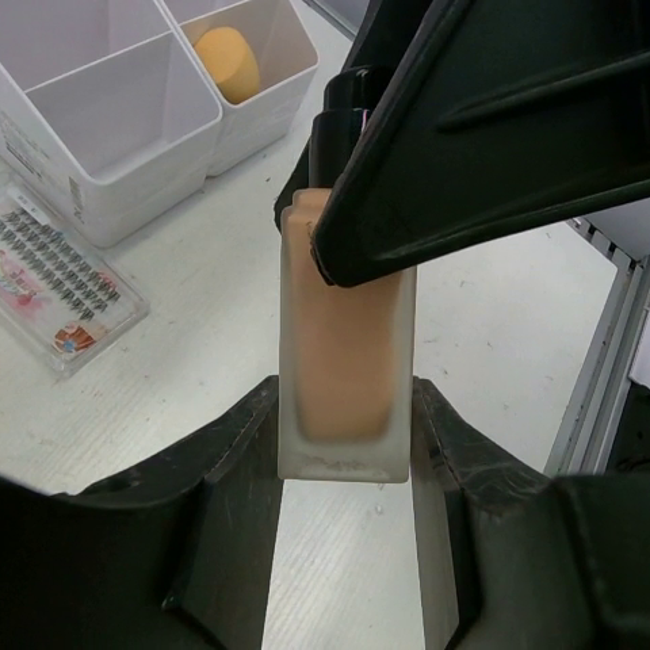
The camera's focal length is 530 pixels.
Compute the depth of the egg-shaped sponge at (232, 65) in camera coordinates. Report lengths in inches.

Estimated at 12.5 in.

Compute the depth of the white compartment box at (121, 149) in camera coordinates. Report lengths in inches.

Estimated at 13.6 in.

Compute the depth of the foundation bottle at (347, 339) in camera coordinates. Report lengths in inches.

Estimated at 4.8 in.

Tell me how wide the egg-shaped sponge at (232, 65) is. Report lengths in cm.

Somewhere near 2.9 cm.

